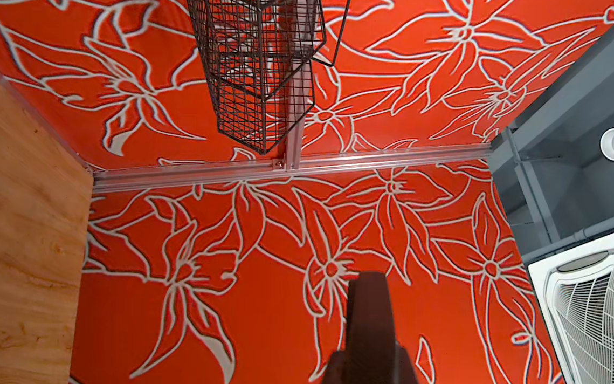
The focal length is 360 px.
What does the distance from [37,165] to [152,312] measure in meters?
0.325

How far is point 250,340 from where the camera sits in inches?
29.90

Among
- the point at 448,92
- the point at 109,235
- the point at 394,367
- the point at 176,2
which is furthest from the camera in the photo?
the point at 109,235

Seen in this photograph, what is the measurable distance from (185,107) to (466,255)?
2.242ft

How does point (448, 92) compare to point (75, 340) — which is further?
point (75, 340)

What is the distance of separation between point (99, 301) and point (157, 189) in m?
0.225

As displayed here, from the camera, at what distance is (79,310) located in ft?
2.494

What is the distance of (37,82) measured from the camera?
1.864 feet

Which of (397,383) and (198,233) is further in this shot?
(198,233)

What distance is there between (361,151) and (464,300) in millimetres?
403

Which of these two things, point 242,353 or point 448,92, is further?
point 242,353

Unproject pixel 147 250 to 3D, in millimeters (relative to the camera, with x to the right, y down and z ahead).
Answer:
(-315, 108, 806)

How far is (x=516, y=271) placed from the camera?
0.836 m

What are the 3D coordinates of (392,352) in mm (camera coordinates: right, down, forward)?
(18, 30, 74)

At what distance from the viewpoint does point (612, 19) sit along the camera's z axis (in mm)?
534

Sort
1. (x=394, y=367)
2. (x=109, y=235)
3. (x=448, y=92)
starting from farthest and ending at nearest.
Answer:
(x=109, y=235) → (x=448, y=92) → (x=394, y=367)

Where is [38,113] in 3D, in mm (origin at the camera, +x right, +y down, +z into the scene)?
(-407, -117, 619)

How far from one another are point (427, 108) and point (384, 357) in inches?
28.89

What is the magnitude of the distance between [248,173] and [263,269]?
0.208 m

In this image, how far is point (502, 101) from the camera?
74.1 cm

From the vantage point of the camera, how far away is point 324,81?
622 mm

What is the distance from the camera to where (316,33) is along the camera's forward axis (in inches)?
19.50

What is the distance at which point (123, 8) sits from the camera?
46.9 cm
